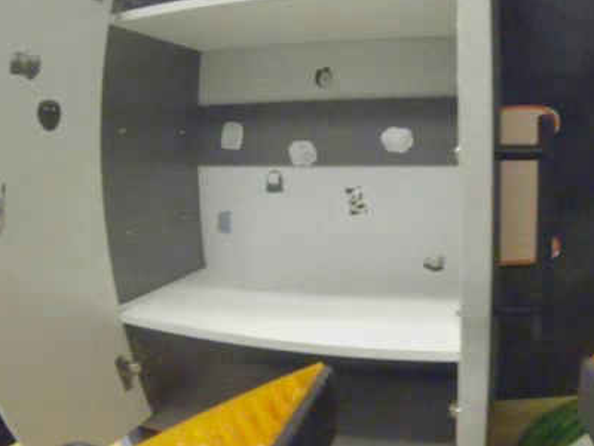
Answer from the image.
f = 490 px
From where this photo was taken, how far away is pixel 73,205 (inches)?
21.7 inches or so.

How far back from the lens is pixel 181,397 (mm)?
Roughly 764 millimetres.

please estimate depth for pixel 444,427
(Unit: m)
Estimated at 0.723 metres.

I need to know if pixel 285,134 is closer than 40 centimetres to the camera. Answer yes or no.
no

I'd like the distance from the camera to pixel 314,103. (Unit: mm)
The depth is 767 millimetres.

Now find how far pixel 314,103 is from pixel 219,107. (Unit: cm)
18.2 centimetres

